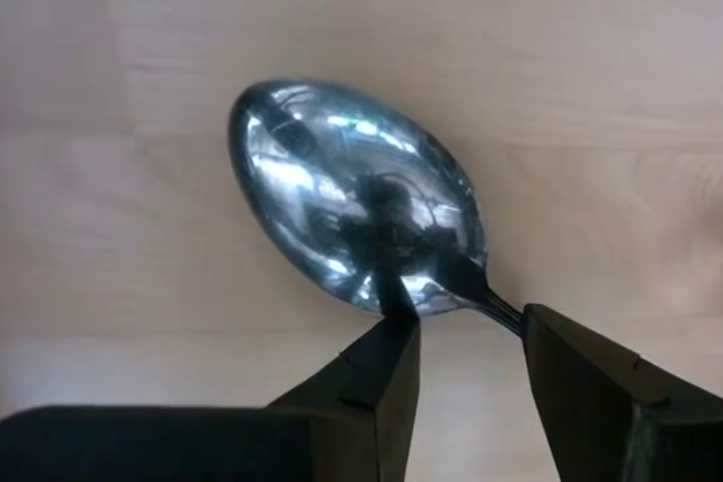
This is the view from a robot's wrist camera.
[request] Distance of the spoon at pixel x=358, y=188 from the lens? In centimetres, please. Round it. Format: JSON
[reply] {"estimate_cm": 9}
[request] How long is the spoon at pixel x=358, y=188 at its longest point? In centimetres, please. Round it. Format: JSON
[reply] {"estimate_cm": 7}
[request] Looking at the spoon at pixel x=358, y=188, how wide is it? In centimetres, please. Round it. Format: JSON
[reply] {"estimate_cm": 4}
